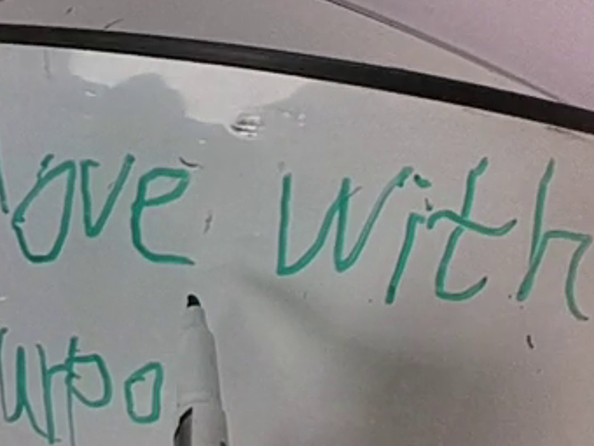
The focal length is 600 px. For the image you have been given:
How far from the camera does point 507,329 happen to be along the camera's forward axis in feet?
0.493

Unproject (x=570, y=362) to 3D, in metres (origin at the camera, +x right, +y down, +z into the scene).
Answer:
(0.075, 0.037, 0.150)

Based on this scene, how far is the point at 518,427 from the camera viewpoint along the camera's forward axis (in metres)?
0.156

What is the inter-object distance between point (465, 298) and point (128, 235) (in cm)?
9.0

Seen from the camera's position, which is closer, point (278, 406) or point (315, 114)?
point (315, 114)

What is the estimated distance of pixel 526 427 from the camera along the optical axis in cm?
15.6

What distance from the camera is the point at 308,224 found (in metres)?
0.151

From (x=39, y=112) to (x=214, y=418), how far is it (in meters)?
0.099

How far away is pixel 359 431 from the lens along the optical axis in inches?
6.41

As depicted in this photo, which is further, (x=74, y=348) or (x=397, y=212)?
(x=74, y=348)

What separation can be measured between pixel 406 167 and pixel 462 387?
6.1 centimetres

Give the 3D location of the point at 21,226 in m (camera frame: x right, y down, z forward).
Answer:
(-0.079, 0.001, 0.162)

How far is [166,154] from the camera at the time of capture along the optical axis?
0.151 m

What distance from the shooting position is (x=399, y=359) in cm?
15.6

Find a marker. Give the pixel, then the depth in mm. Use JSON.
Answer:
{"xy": [201, 434], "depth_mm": 99}

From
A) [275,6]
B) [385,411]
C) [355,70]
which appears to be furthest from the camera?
[275,6]

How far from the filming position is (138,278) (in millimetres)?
160

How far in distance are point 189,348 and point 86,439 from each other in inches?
3.38
